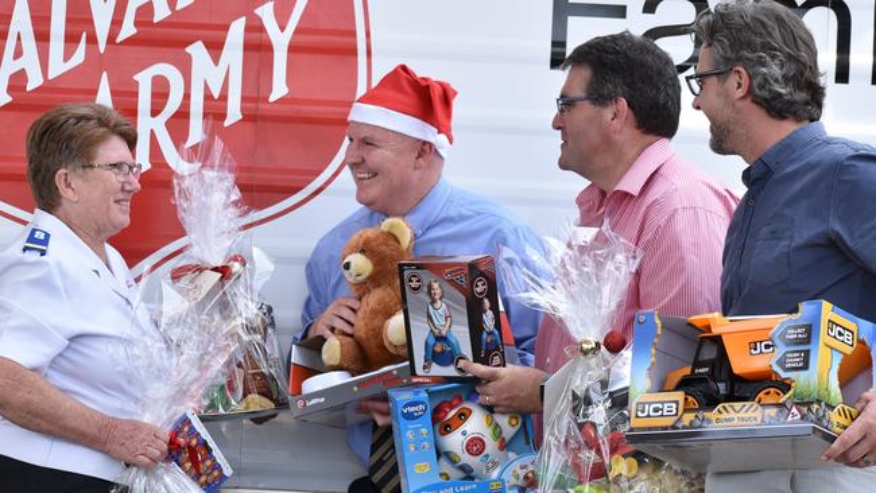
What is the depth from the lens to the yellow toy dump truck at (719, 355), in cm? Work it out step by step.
Edges: (662, 386), (789, 385)
Actual size across the view: about 24.6 cm
Apparent size = sqrt((789 - 662)^2 + (386 - 385)^2) = 127 px
Focal length: about 2610 px
Distance from the camera = focal length * actual size / apparent size = 2610 * 24.6 / 127 = 505.6 cm
